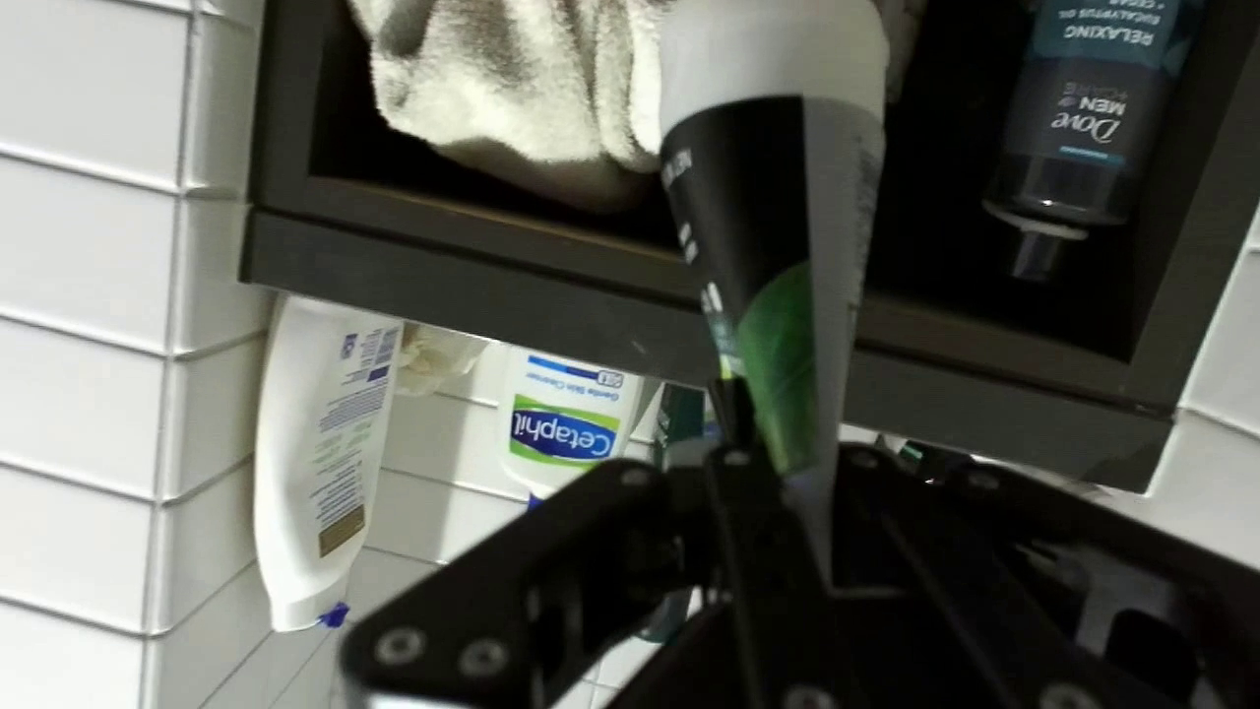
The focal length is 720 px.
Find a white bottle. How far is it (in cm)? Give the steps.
Location: (571, 400)
Endpoints: (499, 416), (624, 445)
Apparent span = √((624 - 499)² + (445 - 416)²) = 128 px
True span ≈ 9.4 cm
Depth = focal length × true span / apparent span = 720 × 9.4 / 128 = 52.9 cm
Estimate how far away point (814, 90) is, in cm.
13.8
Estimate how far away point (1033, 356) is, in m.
0.329
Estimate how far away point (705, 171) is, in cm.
14.1
